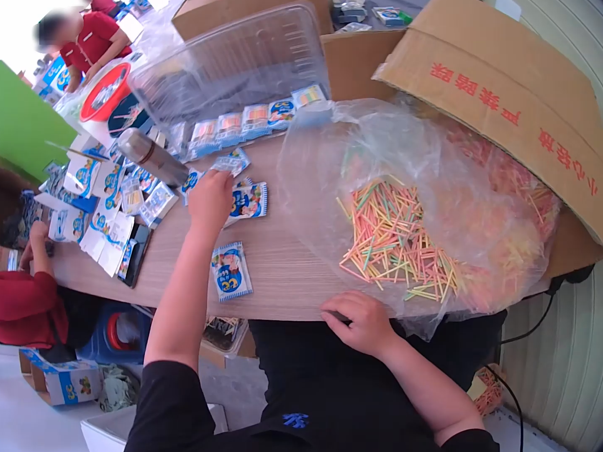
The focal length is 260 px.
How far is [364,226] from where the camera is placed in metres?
0.453

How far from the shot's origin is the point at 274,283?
0.468 metres

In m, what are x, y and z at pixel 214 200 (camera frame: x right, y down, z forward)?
(-0.146, -0.043, 0.416)

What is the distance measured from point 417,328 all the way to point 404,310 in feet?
0.146

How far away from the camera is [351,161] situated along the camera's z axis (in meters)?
0.473

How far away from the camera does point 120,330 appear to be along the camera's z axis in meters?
1.131

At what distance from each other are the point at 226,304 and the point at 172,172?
32.9 centimetres

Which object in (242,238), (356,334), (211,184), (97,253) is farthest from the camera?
(97,253)

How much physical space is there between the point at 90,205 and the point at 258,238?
2.046ft

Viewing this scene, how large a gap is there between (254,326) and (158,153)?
0.435 metres

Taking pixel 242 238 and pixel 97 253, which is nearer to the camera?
pixel 242 238

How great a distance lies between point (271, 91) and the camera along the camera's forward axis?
559mm

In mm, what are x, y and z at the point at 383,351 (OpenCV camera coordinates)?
(134, 198, 359)

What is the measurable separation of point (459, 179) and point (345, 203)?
0.687ft

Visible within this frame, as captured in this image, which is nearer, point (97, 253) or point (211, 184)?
point (211, 184)

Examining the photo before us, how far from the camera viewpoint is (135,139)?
40.5cm

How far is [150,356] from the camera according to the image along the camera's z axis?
30.2 centimetres

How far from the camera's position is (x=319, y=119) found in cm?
41.6

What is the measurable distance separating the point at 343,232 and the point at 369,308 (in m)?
0.148

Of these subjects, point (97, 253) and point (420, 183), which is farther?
point (97, 253)

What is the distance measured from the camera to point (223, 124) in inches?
22.01

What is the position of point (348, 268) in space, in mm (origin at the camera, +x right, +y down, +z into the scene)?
(84, 75, 447)

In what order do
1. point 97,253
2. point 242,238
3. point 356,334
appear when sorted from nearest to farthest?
point 356,334, point 242,238, point 97,253
